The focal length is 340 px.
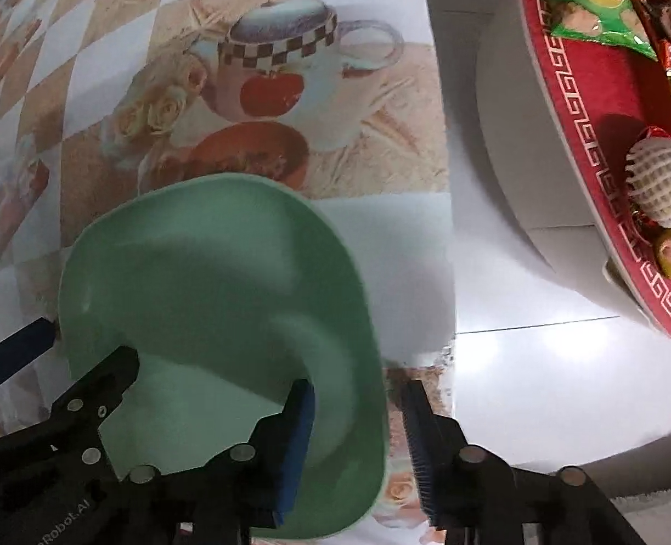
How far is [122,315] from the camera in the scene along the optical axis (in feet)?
0.39

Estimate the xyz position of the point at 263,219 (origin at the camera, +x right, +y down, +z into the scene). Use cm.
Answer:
(-2.3, -1.7, 10.4)

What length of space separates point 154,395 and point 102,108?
0.14 meters

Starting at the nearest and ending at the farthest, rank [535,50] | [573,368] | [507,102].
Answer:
[535,50], [507,102], [573,368]

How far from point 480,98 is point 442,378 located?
51.4 centimetres

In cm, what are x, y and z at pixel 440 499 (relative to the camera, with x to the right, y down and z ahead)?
(2.4, 5.1, 6.2)

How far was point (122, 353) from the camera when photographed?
117 millimetres

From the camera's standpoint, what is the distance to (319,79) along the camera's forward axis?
10.6 centimetres

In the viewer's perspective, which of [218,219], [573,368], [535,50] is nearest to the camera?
[218,219]

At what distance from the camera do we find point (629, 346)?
54.2cm

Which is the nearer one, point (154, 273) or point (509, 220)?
point (154, 273)

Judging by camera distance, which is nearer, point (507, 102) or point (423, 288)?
point (423, 288)

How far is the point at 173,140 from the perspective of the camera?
118mm

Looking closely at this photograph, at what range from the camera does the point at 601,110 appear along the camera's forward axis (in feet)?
0.79

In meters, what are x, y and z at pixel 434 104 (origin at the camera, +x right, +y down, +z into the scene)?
(0.032, -0.057, 0.101)

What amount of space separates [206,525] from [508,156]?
514 millimetres

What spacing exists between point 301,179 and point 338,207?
1.6 centimetres

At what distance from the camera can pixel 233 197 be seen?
0.337 ft

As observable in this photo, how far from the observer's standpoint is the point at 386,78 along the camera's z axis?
0.336 feet

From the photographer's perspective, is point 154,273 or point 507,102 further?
point 507,102

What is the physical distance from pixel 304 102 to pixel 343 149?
2.3 centimetres

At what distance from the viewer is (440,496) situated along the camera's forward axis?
62 mm

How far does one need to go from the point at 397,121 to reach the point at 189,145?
7.9 centimetres
